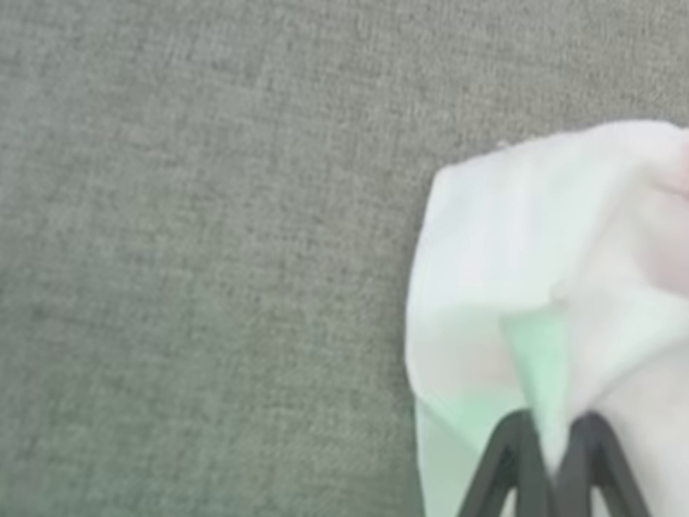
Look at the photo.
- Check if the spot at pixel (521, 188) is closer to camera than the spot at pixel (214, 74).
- Yes
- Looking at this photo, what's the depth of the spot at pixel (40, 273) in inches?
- About 5.2 in
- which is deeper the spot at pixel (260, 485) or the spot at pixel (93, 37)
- The spot at pixel (93, 37)
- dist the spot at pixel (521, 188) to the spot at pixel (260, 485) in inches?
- About 2.2 in
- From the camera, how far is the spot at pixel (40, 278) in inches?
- About 5.2 in
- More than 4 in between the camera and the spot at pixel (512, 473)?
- No
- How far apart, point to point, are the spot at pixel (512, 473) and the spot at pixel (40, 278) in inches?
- About 3.0 in
